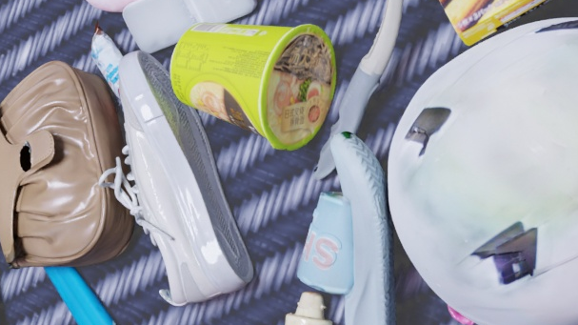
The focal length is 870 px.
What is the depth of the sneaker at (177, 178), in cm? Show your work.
Opposite edges: (125, 55), (212, 299)
True span across the view ≈ 24.2 cm
Apparent span = √((212 − 125)² + (299 − 55)²) = 259 px
Distance = focal length × true span ÷ apparent span = 870 × 24.2 ÷ 259 = 81.3 cm
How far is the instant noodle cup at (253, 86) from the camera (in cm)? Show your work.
Opposite edges: (171, 84), (336, 84)
True span across the view ≈ 15.0 cm
Apparent span = 336 − 171 = 165 px
Distance = focal length × true span ÷ apparent span = 870 × 15.0 ÷ 165 = 79.1 cm
